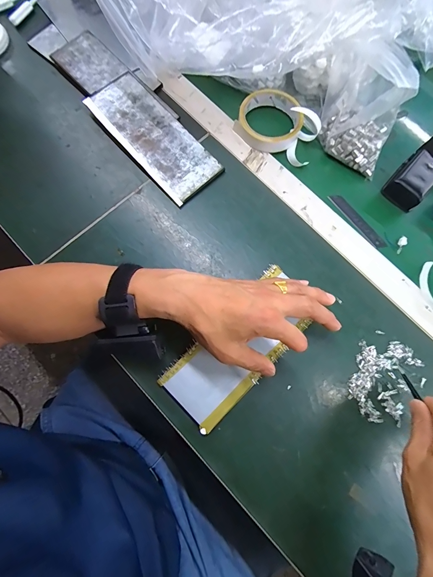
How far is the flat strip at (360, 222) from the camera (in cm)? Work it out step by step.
Edge pixels: (332, 195), (382, 248)
Physical size: about 10.1 cm
Size in the image = sqrt((382 - 332)^2 + (248 - 195)^2) = 73 px
Focal length: about 290 px
Depth = focal length * physical size / size in the image = 290 * 10.1 / 73 = 40.1 cm
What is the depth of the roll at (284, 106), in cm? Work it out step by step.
Edge pixels: (235, 122), (303, 122)
Physical size: about 9.9 cm
Size in the image = 303 - 235 = 68 px
Depth = focal length * physical size / size in the image = 290 * 9.9 / 68 = 42.2 cm
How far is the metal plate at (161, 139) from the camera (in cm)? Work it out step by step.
Edge pixels: (108, 85), (202, 187)
Physical size: about 19.5 cm
Size in the image = sqrt((202 - 108)^2 + (187 - 85)^2) = 139 px
Depth = focal length * physical size / size in the image = 290 * 19.5 / 139 = 40.7 cm
